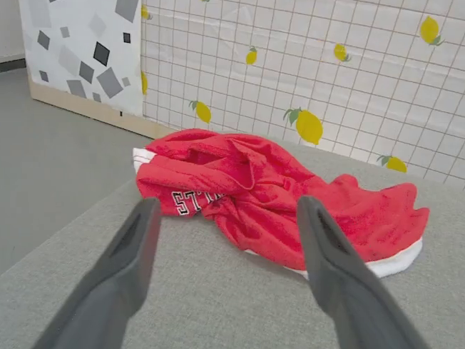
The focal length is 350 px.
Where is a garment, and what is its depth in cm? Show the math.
Position in the image: (223, 175)
Opposite edges: (133, 159), (420, 248)
Span in the image = √((420 - 133)² + (248 - 159)²) = 300 px
True span ≈ 28.4 cm
Depth = focal length × true span / span in the image = 350 × 28.4 / 300 = 33.1 cm
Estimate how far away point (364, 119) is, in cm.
94.4
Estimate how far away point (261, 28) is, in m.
0.953
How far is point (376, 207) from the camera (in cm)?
32.0
